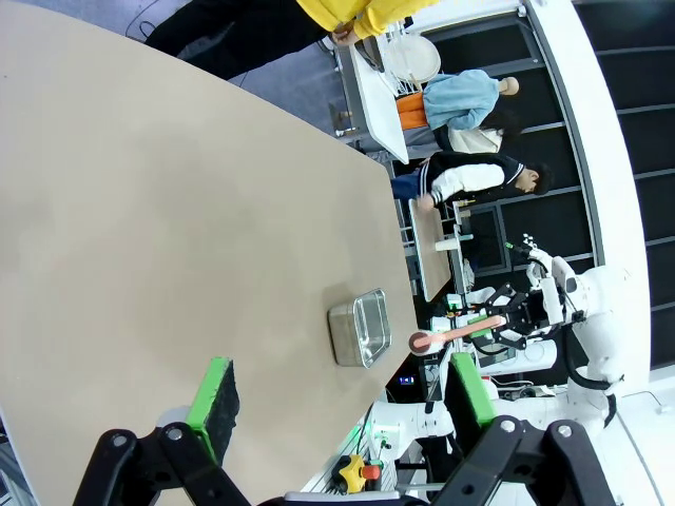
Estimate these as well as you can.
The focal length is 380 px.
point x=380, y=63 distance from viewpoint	1532 millimeters
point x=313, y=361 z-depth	586 millimeters
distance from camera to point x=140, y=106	342 millimeters
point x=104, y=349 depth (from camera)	271 millimeters
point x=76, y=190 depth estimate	267 millimeters
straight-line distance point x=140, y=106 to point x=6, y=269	220 millimeters
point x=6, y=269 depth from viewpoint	200 millimeters
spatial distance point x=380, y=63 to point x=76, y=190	1552 millimeters
